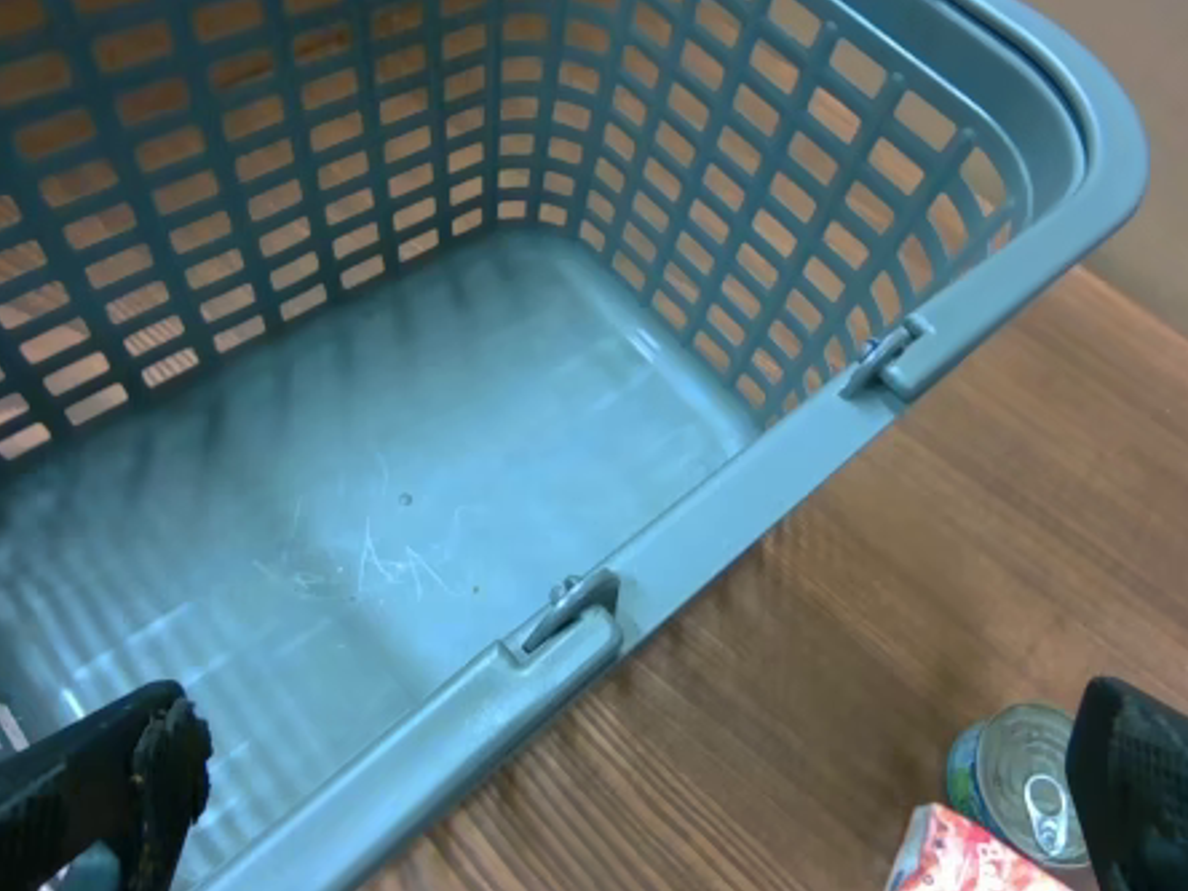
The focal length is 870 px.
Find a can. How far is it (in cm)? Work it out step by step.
Pixel: (1007, 790)
Edges: (1004, 709), (1020, 850)
Size in pixels = sqrt((1020 - 1004)^2 + (850 - 709)^2) = 142 px
Real size: about 6.4 cm
Distance from the camera = focal length * real size / size in pixels = 870 * 6.4 / 142 = 39.2 cm
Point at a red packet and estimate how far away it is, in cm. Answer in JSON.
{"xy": [953, 865], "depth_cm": 38.8}
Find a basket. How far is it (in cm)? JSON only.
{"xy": [378, 271], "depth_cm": 47.6}
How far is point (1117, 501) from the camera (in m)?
0.55
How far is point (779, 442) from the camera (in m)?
0.20
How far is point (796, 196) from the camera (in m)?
0.39
